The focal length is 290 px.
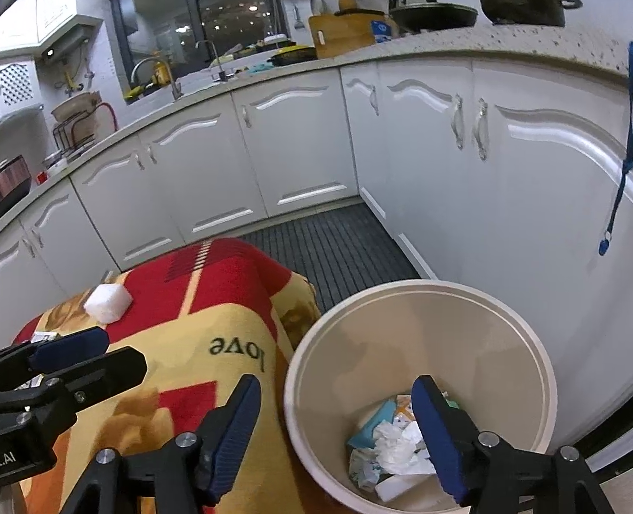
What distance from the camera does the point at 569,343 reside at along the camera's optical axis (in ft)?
0.953

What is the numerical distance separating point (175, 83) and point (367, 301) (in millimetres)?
1703

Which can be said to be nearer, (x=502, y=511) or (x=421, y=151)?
(x=502, y=511)

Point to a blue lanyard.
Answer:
[628,161]

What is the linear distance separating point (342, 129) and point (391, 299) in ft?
3.682

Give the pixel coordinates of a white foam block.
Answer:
[107, 303]

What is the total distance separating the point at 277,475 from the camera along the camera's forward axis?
0.529 feet

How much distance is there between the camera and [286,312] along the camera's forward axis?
16.96 inches

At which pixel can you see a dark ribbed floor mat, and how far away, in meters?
(329, 250), 1.219 meters

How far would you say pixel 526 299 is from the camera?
0.389m

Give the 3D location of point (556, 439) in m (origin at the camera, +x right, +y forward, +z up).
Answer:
(0.409, 0.297, -0.286)

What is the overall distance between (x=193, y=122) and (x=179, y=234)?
0.580 m

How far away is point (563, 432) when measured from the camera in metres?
0.282

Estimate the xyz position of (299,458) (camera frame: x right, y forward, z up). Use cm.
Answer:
(-1.6, 19.8, -16.2)

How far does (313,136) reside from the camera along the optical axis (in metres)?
1.262

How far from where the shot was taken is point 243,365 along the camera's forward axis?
216 mm

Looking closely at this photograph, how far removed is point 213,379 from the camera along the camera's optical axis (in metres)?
0.201

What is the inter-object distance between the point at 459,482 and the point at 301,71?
1.332 meters

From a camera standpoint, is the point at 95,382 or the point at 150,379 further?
the point at 150,379

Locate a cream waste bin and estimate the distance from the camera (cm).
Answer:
(539,364), 21.4 cm

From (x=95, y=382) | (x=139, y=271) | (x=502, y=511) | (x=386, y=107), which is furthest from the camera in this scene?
(x=386, y=107)
